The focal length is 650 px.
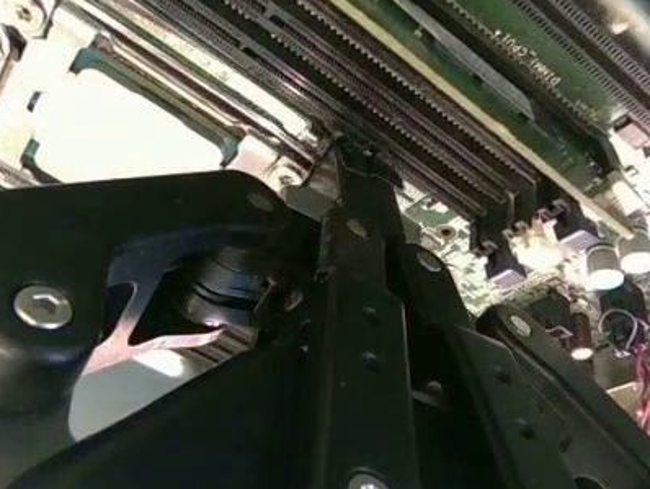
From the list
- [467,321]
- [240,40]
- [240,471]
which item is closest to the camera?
[240,471]

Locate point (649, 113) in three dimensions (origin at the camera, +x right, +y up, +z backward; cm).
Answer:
(6.2, 2.5, -12.4)

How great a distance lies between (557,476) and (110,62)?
120mm

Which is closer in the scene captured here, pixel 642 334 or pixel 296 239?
pixel 296 239

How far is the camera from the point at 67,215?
84mm

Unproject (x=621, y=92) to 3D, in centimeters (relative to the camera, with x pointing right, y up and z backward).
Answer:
(5.6, 2.9, -12.2)

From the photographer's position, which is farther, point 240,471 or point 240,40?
point 240,40

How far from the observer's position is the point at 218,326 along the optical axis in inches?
4.31

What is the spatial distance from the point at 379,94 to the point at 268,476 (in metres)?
0.092

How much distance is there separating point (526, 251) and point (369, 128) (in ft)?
0.148

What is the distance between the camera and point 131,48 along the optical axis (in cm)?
14.0

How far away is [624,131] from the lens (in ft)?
0.455

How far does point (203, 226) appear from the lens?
0.328 feet

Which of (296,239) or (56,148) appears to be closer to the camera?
(296,239)

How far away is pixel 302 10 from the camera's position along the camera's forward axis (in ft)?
0.422

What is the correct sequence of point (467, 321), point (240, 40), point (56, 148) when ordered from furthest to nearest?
point (56, 148), point (240, 40), point (467, 321)

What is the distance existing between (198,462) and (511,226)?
104 mm

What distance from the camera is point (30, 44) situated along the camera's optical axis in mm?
140

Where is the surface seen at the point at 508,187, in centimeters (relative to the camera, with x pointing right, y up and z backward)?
(4.3, 1.3, -15.2)

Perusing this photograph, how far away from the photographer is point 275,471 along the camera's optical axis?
0.228ft

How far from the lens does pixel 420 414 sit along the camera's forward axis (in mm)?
89

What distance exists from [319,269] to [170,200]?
2.5cm
